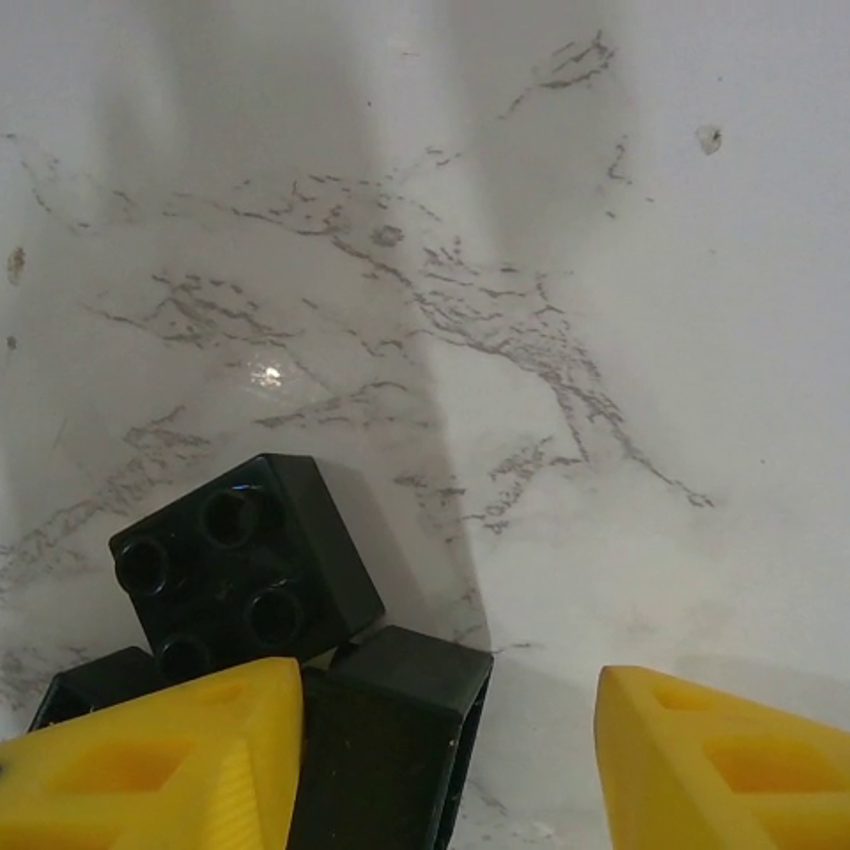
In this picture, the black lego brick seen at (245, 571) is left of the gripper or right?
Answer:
I'm going with left.
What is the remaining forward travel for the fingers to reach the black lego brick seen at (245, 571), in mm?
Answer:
17 mm ahead.
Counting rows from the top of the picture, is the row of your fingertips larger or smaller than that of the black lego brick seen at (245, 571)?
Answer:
The row number is larger for the fingertips.
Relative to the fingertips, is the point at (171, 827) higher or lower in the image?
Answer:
The point at (171, 827) is lower in the image.
